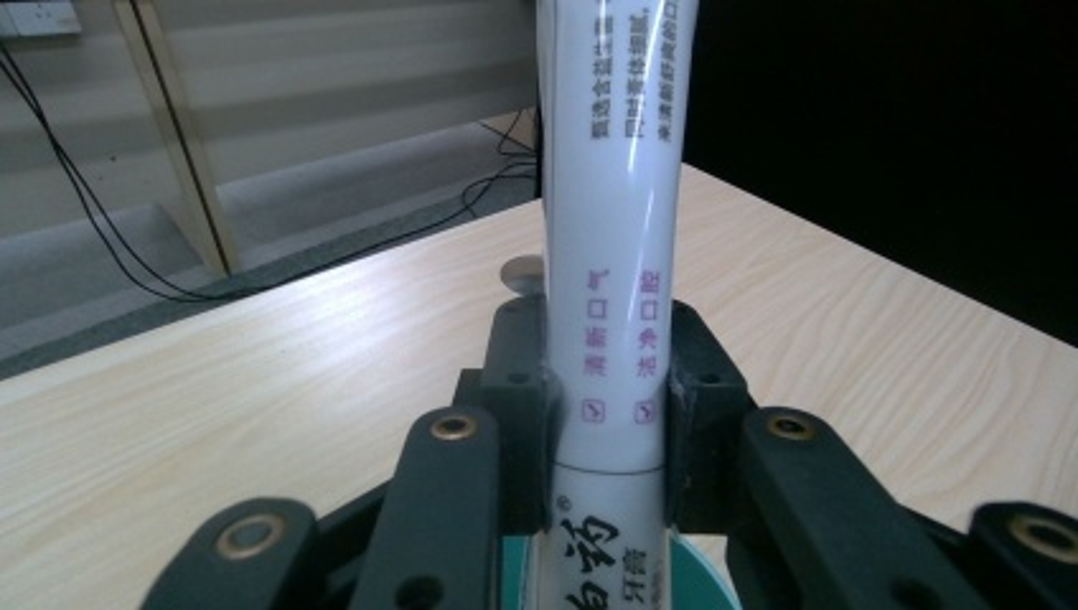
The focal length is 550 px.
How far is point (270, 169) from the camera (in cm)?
139.6
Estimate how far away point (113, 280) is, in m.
1.367
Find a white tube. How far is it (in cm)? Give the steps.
Location: (616, 44)
Endpoints: (547, 303), (669, 305)
Span in the image = √((669 - 547)² + (305 - 303)²) = 122 px
Physical span ≈ 1.8 cm
Depth = focal length · physical span / span in the image = 550 · 1.8 / 122 = 8.1 cm
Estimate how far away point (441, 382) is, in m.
0.309
